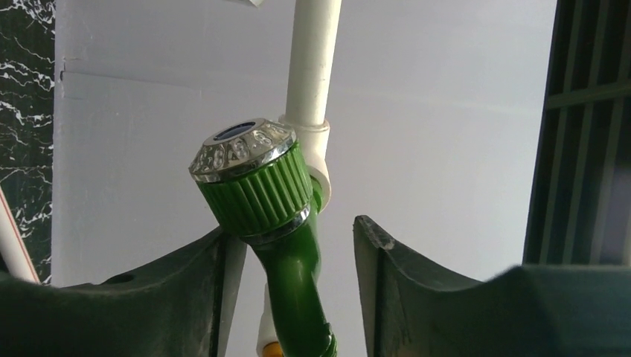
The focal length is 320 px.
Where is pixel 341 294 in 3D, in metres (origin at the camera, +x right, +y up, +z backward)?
(0.055, -0.239, -0.682)

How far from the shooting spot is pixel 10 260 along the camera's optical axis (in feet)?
1.455

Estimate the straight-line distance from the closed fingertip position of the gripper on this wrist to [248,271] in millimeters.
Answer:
536

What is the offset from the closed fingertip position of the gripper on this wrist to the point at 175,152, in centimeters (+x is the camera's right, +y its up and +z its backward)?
(-25.2, 7.3, -44.6)

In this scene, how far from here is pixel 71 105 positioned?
21.86 inches

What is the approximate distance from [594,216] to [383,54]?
1.631 metres

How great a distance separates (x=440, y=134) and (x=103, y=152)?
65.1cm

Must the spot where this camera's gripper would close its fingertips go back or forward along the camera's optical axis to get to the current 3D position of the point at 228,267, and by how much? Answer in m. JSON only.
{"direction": "back", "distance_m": 0.035}

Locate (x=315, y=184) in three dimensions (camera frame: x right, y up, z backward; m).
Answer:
(-0.001, -0.001, -0.183)

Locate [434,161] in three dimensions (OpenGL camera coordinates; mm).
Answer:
(251, 43, -681)

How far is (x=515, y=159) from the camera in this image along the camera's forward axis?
0.712 metres

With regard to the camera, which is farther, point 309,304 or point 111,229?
point 111,229

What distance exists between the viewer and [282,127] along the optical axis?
4.19 inches

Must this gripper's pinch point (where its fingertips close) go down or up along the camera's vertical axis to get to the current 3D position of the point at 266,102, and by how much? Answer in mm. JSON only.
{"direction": "up", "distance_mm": 170}

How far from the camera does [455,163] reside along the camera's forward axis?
0.689m

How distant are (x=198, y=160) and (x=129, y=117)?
56.9cm

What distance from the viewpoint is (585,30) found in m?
1.647

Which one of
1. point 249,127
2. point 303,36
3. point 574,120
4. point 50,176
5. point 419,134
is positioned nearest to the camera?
point 249,127

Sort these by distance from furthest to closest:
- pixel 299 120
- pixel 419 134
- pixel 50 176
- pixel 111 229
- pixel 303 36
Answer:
pixel 419 134, pixel 111 229, pixel 50 176, pixel 299 120, pixel 303 36

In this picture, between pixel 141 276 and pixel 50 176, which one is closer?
pixel 141 276

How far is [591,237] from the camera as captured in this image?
159.4 centimetres

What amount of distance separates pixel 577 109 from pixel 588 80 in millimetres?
148

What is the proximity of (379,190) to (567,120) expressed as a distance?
5.398 ft

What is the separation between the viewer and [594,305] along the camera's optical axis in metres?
0.032

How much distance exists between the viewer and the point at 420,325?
0.197 ft

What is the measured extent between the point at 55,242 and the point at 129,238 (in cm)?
11.7

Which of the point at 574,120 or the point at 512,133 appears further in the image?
the point at 574,120
